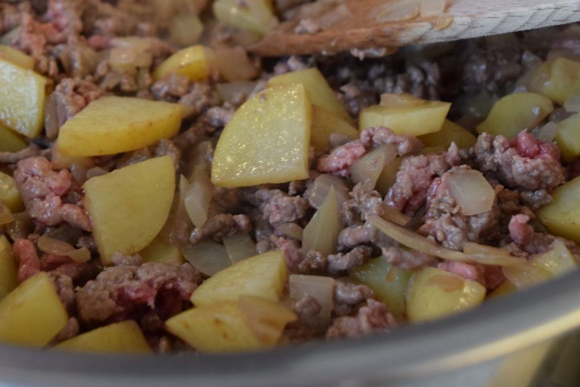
The real-world distance between the food mixture in pan seen at <155, 116> and the diced potato seen at <232, 326> is approximately seven centimetres.
The front-to-back separation from the chopped onion seen at <417, 240> back to the food mixture in pan seen at <155, 116> is four centimetres.
The depth at the diced potato seen at <232, 326> is twenty-four centimetres.
The picture puts the spot at pixel <458, 269> at a depth of twenty-six centimetres.
The chopped onion seen at <417, 240> lies at a distance from the spot at pixel <458, 269> of about one centimetre.
The spot at pixel <256, 187> is at a depth of thirty centimetres.
Looking through the camera, the spot at pixel <209, 204> is about twenty-nine centimetres away.
The distance of the spot at pixel <209, 204> from the spot at pixel <375, 186> is about four centimetres.
